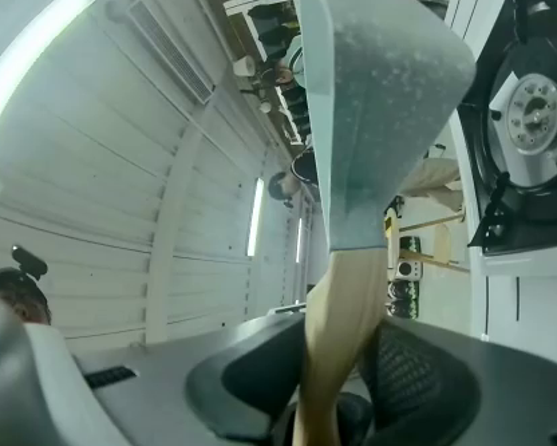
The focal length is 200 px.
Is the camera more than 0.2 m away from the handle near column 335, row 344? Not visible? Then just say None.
no
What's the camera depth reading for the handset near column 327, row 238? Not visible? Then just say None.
None
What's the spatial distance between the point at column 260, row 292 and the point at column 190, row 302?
about 1.87 m
